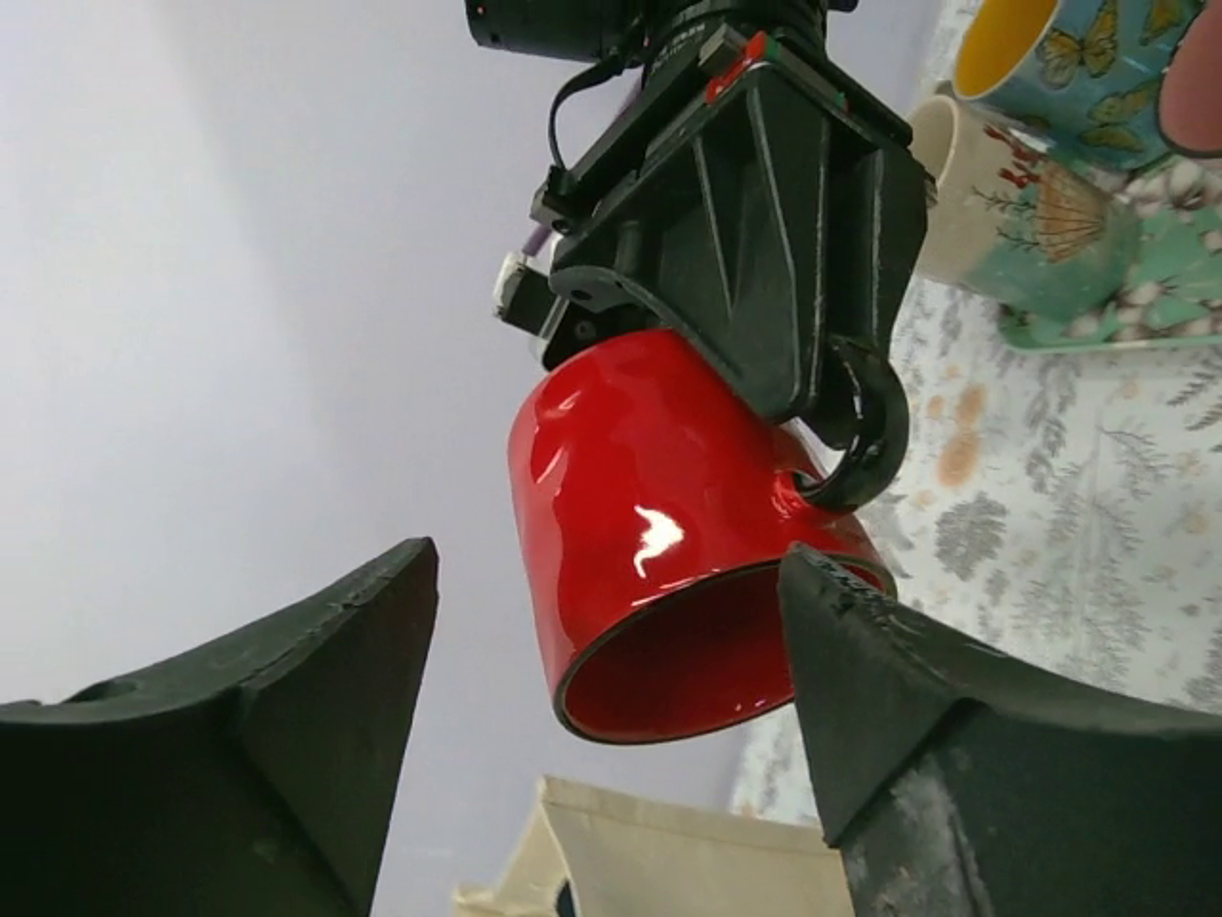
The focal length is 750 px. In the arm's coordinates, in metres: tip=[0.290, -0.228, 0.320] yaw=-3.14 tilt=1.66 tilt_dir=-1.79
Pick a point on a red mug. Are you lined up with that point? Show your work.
Red mug: pixel (659, 507)
Spot straight below the gripper: (674, 583)
Gap right in the picture ≈ 0.003 m
Gap up in the picture ≈ 0.019 m
Picture right, in the arm's axes = (cos(yaw), sin(yaw)) = (cos(-3.14), sin(-3.14)) = (-1.000, -0.002)
Picture up, in the arm's axes = (-sin(yaw), cos(yaw)) = (0.002, -1.000)
Move = gap right × picture right + gap up × picture up = 0.003 × (-1.000, -0.002) + 0.019 × (0.002, -1.000) = (-0.003, -0.019) m
Goal = tip + move = (0.290, -0.228) + (-0.003, -0.019) = (0.287, -0.247) m
Distance to move = √((-0.003)² + (-0.019)²) = 0.019 m
Lined up (within 0.02 m)? 0.019 < 0.02, so yes
